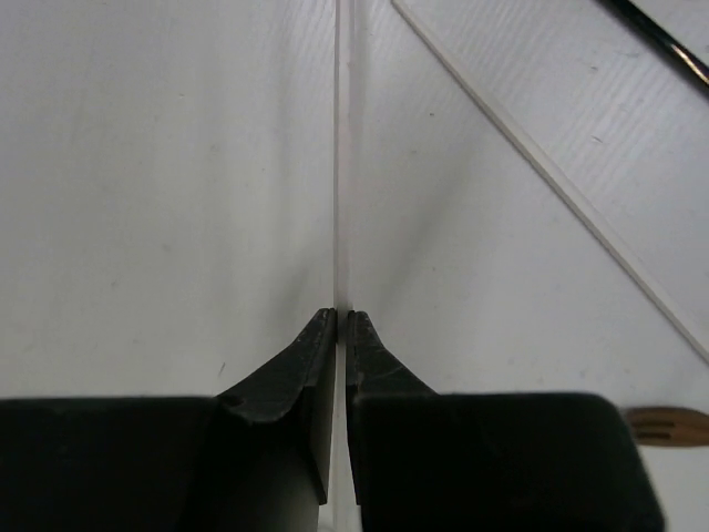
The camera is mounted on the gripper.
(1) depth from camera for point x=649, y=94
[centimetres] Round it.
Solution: The estimated depth of point x=649, y=94 from the camera is 16 centimetres.
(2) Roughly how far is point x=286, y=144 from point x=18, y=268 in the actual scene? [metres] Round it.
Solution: The Euclidean distance from point x=286, y=144 to point x=18, y=268 measures 0.14 metres.
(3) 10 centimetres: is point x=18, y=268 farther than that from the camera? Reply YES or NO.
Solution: YES
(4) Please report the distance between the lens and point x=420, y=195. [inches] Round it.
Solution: Seen from the camera, point x=420, y=195 lies at a depth of 7 inches.
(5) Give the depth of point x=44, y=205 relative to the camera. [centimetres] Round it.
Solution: In this image, the depth of point x=44, y=205 is roughly 19 centimetres.
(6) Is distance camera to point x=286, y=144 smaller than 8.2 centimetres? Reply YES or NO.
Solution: NO
